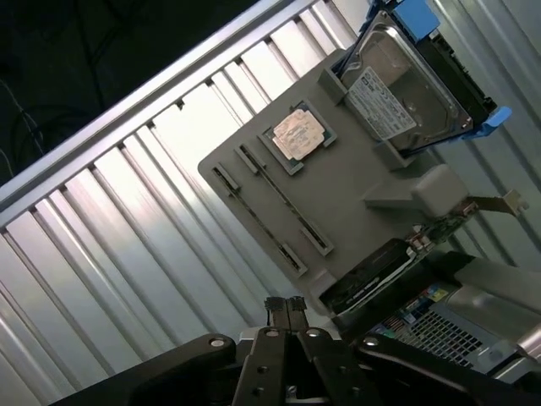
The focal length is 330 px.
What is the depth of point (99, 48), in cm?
116.3
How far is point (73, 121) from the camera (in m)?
1.171
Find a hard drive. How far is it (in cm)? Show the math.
Position in the image: (402, 101)
Edge pixels: (364, 33), (448, 138)
Size in the image = sqrt((448 - 364)**2 + (138 - 33)**2) = 134 px
Real size ~ 10.1 cm
Distance from the camera = focal length * real size / size in the image = 330 * 10.1 / 134 = 24.9 cm
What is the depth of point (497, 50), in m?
0.374
